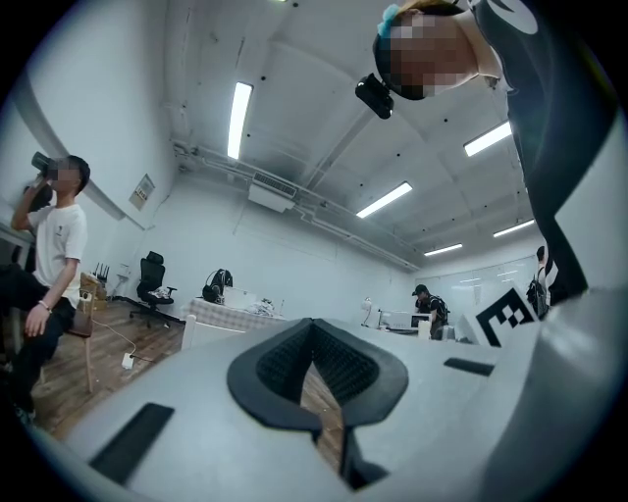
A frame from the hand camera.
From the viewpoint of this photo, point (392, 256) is 4.4 m away.
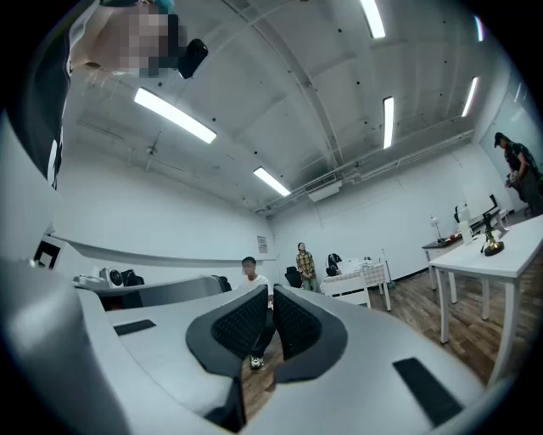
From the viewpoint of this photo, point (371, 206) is 3.1 m away.
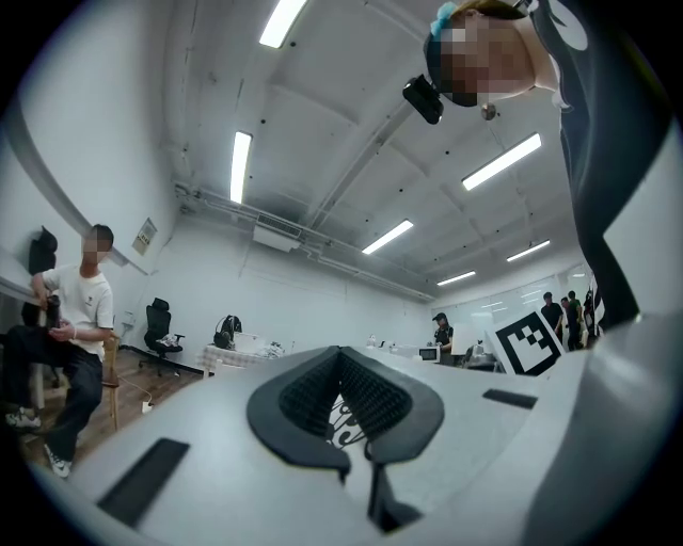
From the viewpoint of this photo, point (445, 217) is 3.3 m away.
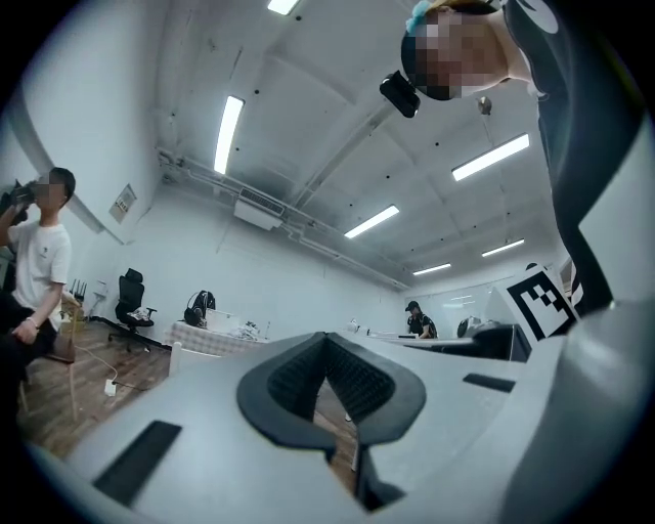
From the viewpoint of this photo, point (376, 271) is 4.6 m away.
